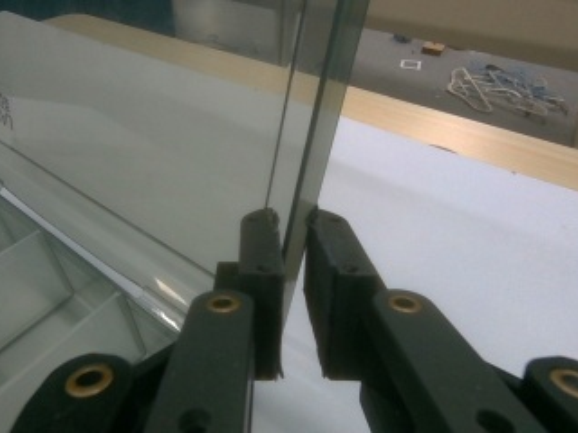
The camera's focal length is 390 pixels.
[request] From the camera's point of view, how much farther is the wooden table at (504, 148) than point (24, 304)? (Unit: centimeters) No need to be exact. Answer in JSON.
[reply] {"result_cm": 17}
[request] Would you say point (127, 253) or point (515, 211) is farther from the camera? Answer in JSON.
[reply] {"result": "point (515, 211)"}
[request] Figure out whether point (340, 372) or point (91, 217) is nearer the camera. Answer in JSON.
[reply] {"result": "point (340, 372)"}
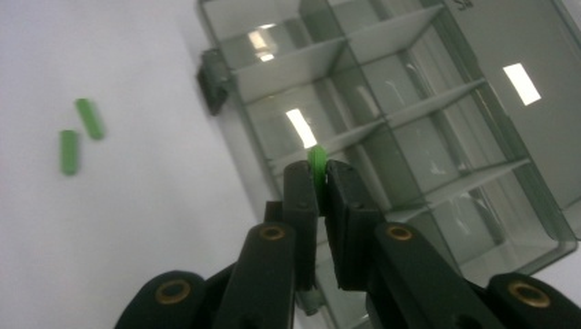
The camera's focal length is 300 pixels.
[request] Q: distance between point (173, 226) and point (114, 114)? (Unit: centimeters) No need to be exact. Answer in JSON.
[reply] {"result_cm": 8}
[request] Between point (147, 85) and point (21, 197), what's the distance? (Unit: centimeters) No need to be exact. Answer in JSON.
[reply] {"result_cm": 9}
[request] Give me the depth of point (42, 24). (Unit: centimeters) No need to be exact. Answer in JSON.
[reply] {"result_cm": 18}
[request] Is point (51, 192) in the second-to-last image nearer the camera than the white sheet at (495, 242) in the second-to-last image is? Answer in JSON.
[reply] {"result": true}
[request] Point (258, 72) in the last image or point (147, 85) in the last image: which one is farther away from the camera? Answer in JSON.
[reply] {"result": "point (147, 85) in the last image"}
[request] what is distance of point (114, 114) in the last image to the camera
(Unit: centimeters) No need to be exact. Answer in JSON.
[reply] {"result_cm": 17}
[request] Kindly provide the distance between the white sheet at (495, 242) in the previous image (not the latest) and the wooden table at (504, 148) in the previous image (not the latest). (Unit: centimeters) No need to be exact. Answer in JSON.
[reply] {"result_cm": 14}
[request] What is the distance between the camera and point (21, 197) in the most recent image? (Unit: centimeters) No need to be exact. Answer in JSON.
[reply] {"result_cm": 16}
